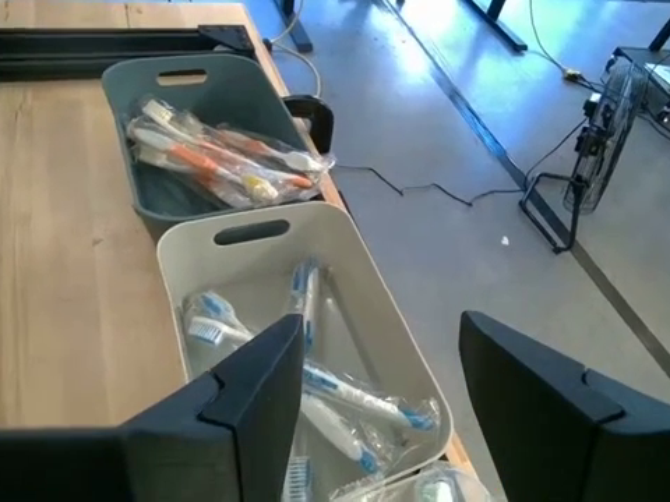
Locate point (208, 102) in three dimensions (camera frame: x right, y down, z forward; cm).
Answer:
(-12.9, -15.2, 46.3)

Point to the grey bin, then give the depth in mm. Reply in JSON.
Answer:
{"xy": [177, 98], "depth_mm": 447}

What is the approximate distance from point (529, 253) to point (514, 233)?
9.7 centimetres

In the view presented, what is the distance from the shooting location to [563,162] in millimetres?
2029

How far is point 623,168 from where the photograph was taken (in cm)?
212.8

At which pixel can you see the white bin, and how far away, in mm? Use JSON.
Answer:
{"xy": [373, 314], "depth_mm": 324}

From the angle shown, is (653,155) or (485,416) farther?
(653,155)

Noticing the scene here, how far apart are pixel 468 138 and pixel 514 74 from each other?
76.8 cm

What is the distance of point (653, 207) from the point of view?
1.985m

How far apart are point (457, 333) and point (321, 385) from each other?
1.189 meters

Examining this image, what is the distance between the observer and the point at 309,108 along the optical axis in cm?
49.7

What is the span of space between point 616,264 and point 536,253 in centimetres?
34.1

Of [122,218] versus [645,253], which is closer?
[122,218]

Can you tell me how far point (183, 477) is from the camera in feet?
0.147

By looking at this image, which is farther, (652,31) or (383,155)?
(652,31)

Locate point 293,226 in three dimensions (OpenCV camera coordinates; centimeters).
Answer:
(-3.1, -1.9, 34.7)

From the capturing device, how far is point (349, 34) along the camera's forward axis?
244.7cm

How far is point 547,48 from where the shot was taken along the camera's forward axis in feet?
9.076

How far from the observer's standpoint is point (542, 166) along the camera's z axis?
1.984m
